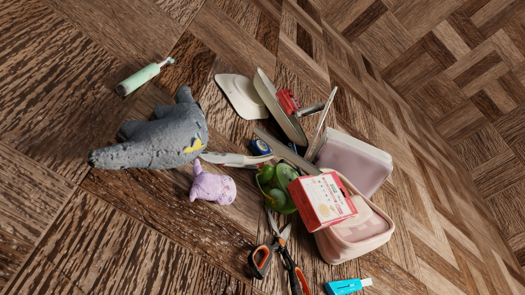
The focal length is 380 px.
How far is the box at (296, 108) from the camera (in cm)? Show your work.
Opposite edges: (276, 92), (321, 111)
Actual size ≈ 14.1 cm
Apparent size = √((321 − 276)² + (111 − 92)²) = 49 px
Distance = focal length × actual size ÷ apparent size = 380 × 14.1 ÷ 49 = 109.3 cm
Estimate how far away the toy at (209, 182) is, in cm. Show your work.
Opposite edges: (190, 190), (236, 190)
Actual size ≈ 8.9 cm
Apparent size = 236 − 190 = 46 px
Distance = focal length × actual size ÷ apparent size = 380 × 8.9 ÷ 46 = 73.5 cm
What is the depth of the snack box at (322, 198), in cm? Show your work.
Opposite edges: (308, 175), (333, 225)
Actual size ≈ 12.2 cm
Apparent size = √((333 − 308)² + (225 − 175)²) = 56 px
Distance = focal length × actual size ÷ apparent size = 380 × 12.2 ÷ 56 = 82.8 cm
